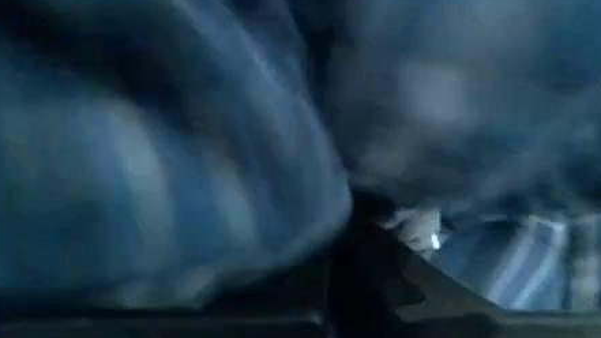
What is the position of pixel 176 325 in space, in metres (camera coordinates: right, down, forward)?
(-0.010, 0.012, 0.034)

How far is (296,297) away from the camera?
5.9 centimetres

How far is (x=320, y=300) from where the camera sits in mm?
60

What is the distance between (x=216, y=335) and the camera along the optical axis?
0.114ft

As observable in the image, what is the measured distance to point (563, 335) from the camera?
0.117 ft

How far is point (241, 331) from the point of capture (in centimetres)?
3.5

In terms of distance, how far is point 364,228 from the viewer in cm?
8.4

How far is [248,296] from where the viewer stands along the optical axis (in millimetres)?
58

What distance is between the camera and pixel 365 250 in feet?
0.249

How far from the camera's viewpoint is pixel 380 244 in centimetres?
7.6
